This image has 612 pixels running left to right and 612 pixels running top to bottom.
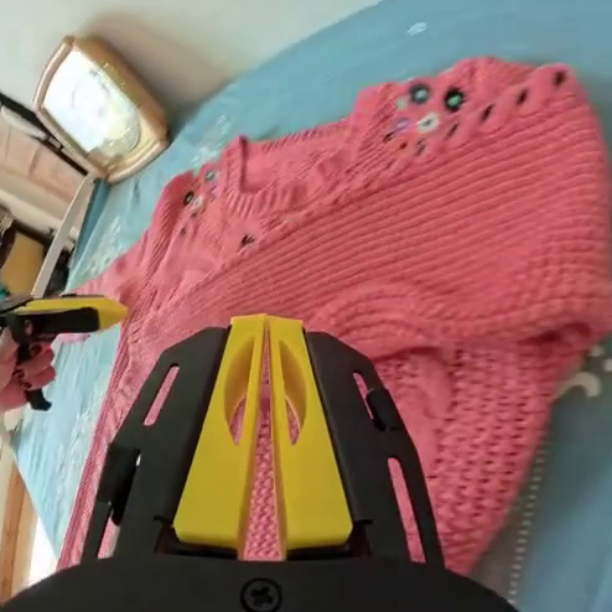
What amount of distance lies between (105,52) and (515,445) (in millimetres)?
911

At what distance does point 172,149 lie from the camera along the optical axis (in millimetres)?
701

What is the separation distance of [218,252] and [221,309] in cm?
10.3

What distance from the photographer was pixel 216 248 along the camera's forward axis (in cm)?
41.4

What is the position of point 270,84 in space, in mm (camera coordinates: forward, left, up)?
(522, 50, 373)

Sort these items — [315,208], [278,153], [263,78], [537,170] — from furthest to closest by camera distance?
[263,78] > [278,153] > [315,208] > [537,170]

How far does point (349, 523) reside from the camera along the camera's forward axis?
0.060m

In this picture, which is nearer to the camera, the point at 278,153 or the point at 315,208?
the point at 315,208

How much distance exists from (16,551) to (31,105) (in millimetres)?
3735

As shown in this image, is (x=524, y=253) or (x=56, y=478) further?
(x=56, y=478)

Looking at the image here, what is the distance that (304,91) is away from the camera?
0.447 meters

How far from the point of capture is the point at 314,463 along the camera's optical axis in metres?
0.071

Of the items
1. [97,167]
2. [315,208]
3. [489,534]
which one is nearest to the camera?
[489,534]

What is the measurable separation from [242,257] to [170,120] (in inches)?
25.71

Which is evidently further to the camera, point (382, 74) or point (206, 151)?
point (206, 151)

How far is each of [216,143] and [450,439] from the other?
0.573 metres

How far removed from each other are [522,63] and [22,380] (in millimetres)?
578

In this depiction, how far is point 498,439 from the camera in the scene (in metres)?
0.155

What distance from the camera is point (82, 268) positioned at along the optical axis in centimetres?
83.0

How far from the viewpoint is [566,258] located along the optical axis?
15.1cm

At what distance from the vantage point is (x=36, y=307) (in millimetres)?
256

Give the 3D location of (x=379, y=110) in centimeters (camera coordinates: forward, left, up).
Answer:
(31.6, -7.7, 19.3)

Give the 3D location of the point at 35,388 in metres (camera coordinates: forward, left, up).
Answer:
(0.291, 0.286, -0.084)
